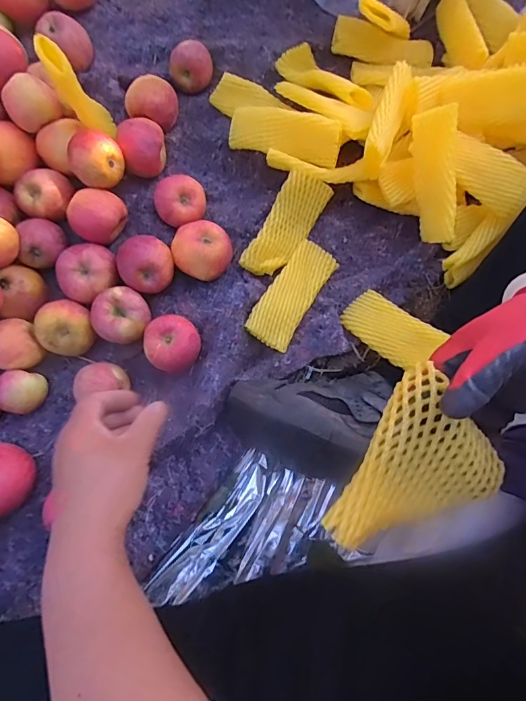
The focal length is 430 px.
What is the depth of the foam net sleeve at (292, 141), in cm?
57.4
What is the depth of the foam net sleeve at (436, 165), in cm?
52.8
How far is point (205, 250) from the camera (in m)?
0.553
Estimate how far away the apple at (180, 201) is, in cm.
59.5
